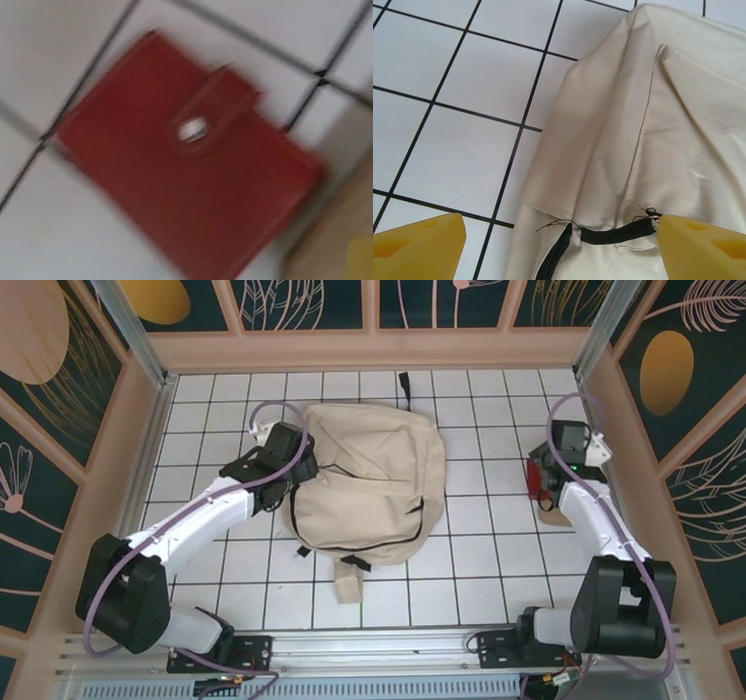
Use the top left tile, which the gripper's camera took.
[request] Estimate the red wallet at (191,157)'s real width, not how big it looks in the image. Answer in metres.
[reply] 0.104 metres
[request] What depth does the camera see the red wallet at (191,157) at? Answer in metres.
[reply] 0.205 metres
